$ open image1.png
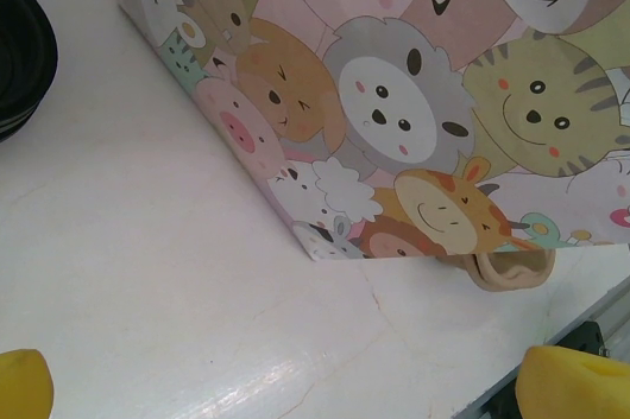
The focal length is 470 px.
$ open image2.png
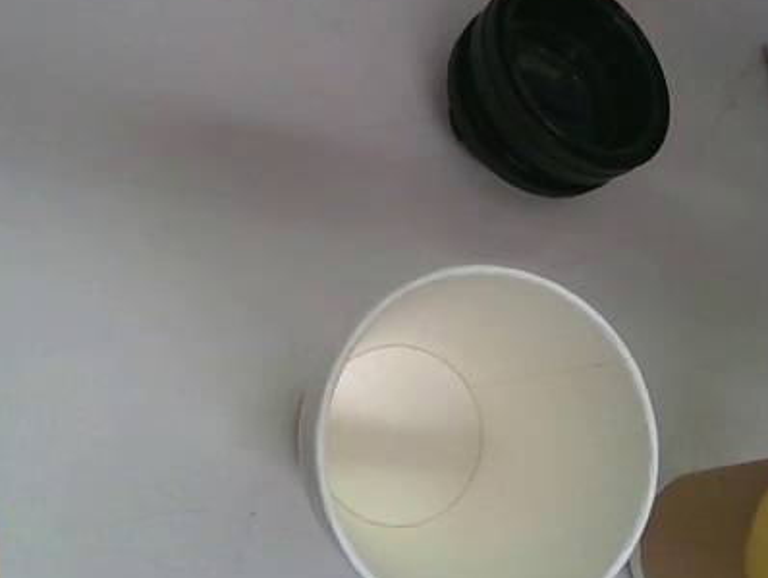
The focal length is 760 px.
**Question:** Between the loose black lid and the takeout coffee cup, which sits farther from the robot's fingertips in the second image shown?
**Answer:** the loose black lid

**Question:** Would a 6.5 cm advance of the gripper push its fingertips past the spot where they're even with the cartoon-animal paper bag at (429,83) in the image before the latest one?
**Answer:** no

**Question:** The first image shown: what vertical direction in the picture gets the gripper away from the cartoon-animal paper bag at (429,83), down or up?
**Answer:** down

